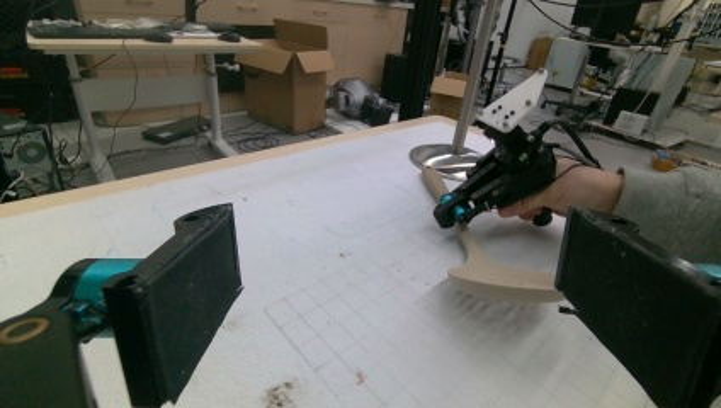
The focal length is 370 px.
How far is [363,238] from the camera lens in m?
0.406

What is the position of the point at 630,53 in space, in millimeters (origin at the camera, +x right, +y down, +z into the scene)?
(2511, -1405, 3414)

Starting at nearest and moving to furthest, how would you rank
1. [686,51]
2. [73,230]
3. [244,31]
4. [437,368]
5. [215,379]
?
1. [215,379]
2. [437,368]
3. [73,230]
4. [244,31]
5. [686,51]

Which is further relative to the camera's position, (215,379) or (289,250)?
(289,250)

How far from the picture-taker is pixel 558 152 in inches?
15.94

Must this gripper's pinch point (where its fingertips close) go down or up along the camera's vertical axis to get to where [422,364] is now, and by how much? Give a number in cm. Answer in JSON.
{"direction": "down", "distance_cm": 11.2}

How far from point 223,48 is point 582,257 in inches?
66.96

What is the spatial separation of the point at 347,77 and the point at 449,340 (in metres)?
3.258

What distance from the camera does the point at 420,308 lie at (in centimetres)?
32.3

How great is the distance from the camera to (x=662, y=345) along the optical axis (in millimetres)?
65

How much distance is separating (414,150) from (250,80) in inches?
86.62

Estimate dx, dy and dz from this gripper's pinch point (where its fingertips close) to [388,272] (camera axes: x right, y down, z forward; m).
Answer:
(0.017, 0.059, 0.246)

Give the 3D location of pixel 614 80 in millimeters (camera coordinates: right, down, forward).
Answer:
(2419, -1176, 3488)

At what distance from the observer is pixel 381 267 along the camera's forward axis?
365 mm

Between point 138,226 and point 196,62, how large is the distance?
6.792 feet

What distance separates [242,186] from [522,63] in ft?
16.191

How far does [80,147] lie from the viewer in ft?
6.153

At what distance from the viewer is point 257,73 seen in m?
2.460

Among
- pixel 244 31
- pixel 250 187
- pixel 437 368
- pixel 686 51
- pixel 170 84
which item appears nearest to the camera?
pixel 437 368

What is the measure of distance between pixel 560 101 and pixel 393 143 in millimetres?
3737

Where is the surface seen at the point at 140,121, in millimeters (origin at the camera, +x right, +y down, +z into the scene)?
(-1398, -523, 2324)

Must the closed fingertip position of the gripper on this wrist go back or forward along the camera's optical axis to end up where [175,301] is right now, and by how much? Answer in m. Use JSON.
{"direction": "back", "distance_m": 0.049}

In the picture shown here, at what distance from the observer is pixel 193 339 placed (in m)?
0.069

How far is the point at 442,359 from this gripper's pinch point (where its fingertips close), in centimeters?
20.5

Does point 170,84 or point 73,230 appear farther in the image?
point 170,84

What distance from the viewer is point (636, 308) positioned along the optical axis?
71 millimetres

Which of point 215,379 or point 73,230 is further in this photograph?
point 73,230
